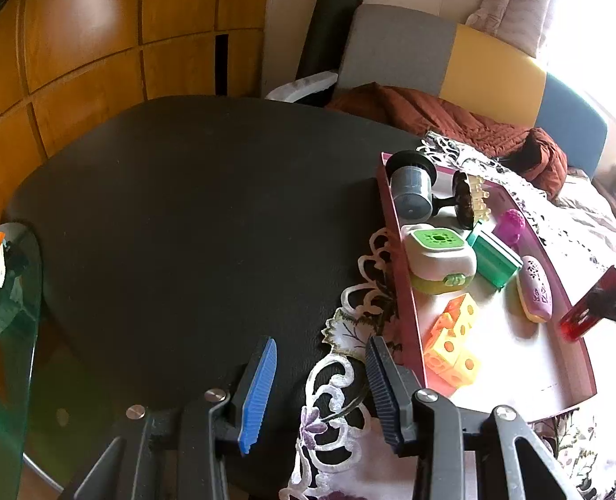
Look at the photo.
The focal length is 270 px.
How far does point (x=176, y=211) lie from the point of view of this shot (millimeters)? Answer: about 254 mm
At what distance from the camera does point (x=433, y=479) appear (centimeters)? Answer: about 3.9 cm
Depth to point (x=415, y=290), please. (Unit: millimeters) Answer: about 202 mm
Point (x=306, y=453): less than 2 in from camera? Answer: no
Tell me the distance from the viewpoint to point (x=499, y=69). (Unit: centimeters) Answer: about 62.3 cm
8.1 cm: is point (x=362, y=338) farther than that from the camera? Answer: yes
